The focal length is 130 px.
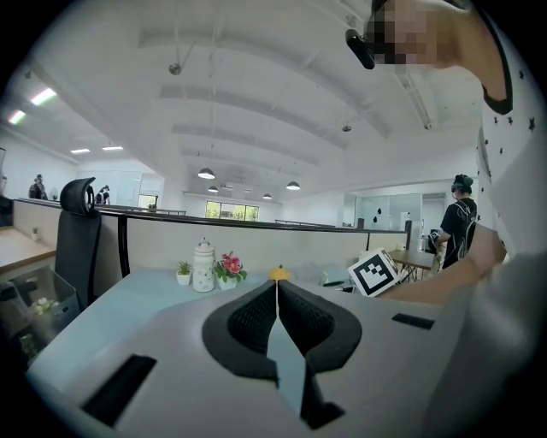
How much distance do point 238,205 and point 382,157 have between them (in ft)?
18.96

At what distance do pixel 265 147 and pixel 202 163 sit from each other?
287.5cm

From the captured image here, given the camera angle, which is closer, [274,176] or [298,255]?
[298,255]

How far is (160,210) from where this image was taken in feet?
12.07

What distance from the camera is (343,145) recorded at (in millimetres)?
3674

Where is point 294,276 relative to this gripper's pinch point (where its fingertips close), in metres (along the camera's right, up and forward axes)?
(0.096, -0.259, 0.530)

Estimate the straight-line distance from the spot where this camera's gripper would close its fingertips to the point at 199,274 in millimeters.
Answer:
418

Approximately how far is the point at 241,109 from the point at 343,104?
2337 millimetres

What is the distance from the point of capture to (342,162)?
160.94 inches

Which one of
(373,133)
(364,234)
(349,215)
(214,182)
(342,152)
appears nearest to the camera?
(364,234)

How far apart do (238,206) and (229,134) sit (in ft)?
10.44

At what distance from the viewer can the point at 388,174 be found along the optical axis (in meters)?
2.69

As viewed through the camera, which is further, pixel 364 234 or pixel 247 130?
pixel 247 130

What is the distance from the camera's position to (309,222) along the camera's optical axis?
215.64 inches

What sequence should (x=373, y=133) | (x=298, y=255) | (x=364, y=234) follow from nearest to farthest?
1. (x=298, y=255)
2. (x=364, y=234)
3. (x=373, y=133)

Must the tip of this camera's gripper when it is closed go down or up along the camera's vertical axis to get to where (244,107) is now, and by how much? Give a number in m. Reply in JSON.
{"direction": "up", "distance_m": 2.636}

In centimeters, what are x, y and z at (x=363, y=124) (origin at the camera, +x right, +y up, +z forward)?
(228.6, 239.4, 249.0)

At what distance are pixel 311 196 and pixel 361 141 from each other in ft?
9.56

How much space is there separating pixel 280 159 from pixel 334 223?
323.2 centimetres

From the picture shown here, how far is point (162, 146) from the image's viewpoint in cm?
289.0

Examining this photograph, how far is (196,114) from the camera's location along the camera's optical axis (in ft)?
8.31

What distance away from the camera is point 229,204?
19.079 feet

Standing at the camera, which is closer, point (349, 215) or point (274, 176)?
point (349, 215)

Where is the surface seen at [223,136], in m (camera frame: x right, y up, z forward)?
(-1.619, 2.572, 3.536)

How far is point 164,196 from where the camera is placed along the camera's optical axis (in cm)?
385.1

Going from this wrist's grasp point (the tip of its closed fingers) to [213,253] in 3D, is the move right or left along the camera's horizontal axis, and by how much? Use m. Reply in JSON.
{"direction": "left", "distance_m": 0.235}

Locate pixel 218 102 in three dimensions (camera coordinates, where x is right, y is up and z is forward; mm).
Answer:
(-1277, 2622, 2206)
